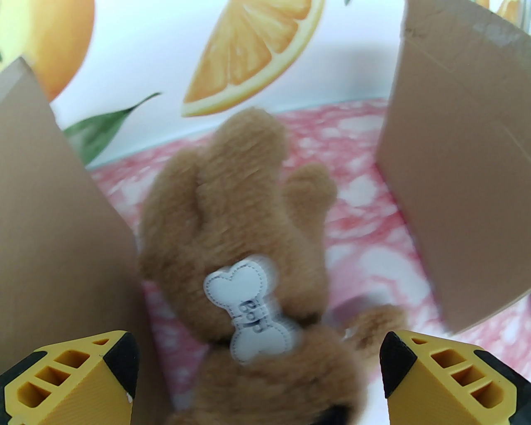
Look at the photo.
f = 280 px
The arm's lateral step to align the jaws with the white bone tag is 3 mm right.
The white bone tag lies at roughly 131 mm from the camera.
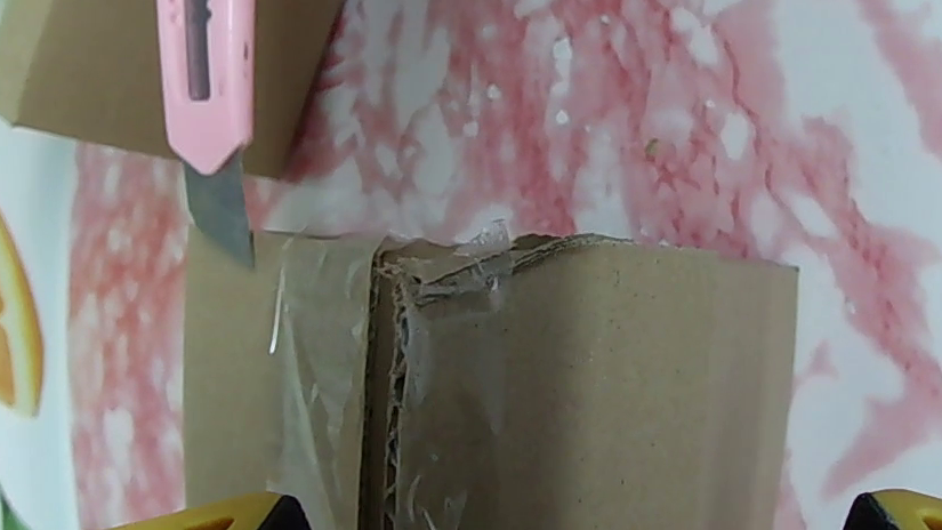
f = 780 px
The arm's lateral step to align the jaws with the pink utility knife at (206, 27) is 70 mm left.
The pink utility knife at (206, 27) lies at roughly 151 mm from the camera.
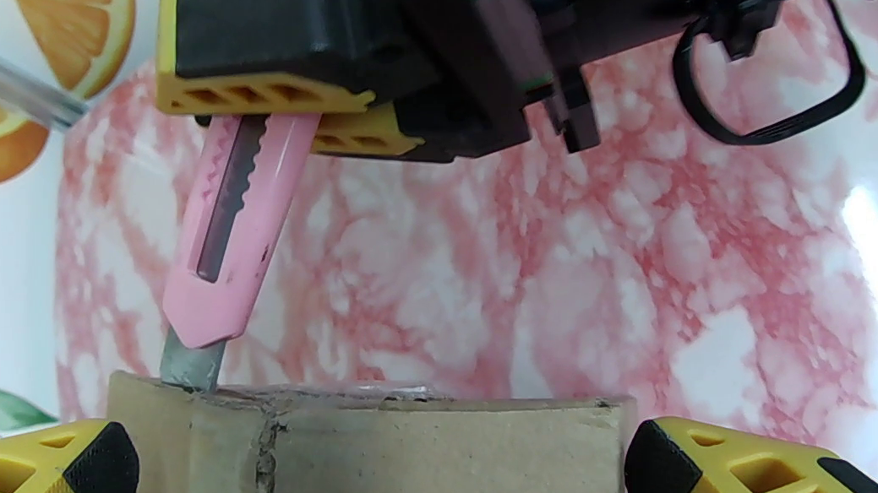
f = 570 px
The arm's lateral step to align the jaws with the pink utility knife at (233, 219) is 26 mm left.
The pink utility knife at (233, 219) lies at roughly 127 mm from the camera.
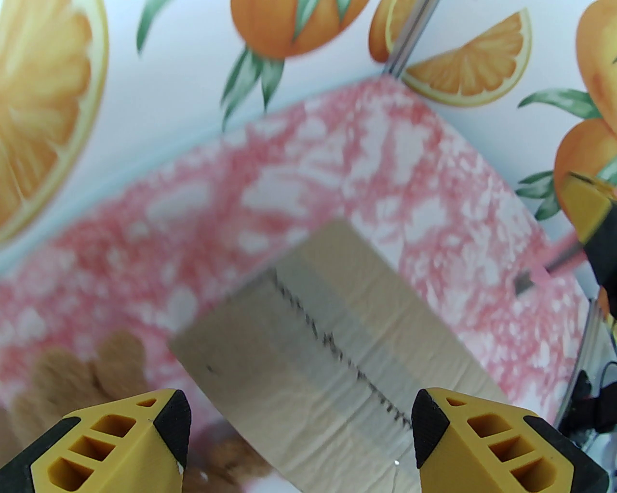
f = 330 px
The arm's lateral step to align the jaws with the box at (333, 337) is 25 mm right.
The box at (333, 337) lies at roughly 166 mm from the camera.
